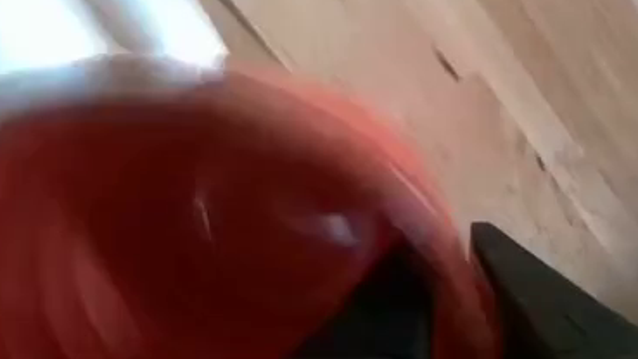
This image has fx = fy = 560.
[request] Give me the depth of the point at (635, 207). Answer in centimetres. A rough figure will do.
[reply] Roughly 16 centimetres from the viewpoint.
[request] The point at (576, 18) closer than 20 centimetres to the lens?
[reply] Yes
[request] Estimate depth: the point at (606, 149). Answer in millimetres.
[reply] Maybe 151 millimetres.
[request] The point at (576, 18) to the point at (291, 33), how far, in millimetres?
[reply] About 79 millimetres, straight-line.
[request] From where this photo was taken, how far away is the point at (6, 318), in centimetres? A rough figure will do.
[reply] Around 12 centimetres.
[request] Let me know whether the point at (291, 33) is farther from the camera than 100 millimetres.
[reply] Yes
